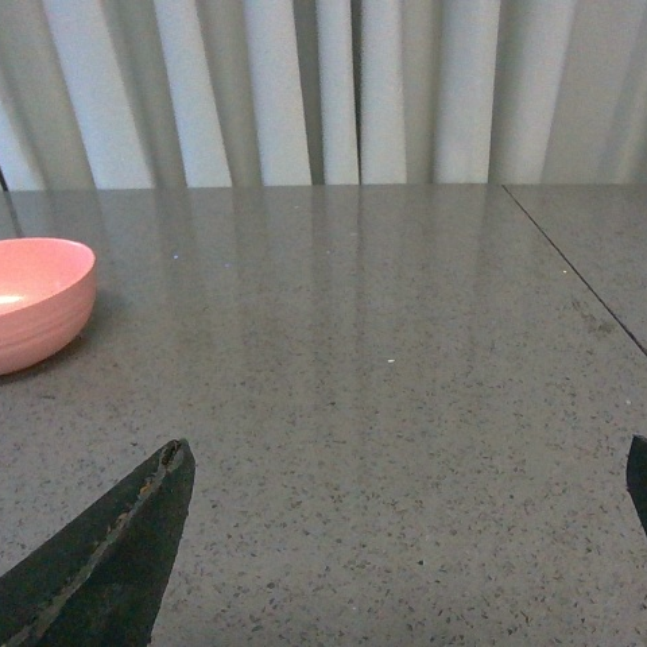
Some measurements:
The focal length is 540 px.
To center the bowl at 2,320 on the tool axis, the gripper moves 7.8 inches to the left and 2.7 inches down.
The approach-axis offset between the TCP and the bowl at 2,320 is 6.9 inches.
